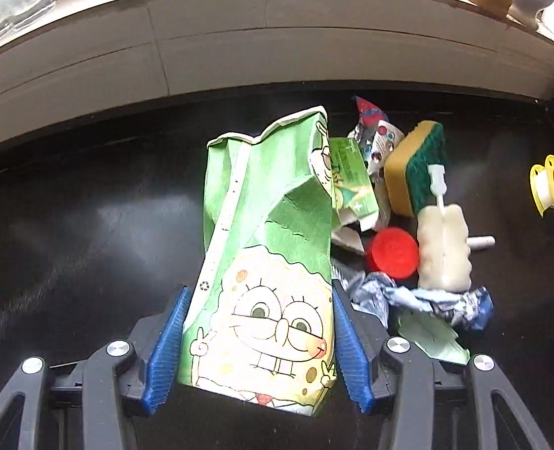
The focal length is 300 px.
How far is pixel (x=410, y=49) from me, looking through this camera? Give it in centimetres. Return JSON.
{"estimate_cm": 29.7}
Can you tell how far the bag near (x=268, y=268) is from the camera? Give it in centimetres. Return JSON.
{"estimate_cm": 10.2}
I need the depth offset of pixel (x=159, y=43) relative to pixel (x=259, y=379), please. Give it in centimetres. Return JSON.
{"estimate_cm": 16.3}
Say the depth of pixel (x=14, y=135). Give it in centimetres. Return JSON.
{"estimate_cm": 27.6}
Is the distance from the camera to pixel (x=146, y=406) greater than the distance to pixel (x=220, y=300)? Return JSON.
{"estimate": false}
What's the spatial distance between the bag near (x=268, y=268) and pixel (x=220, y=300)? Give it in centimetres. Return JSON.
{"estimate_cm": 2.0}
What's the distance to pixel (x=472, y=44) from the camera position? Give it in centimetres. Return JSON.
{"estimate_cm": 28.9}
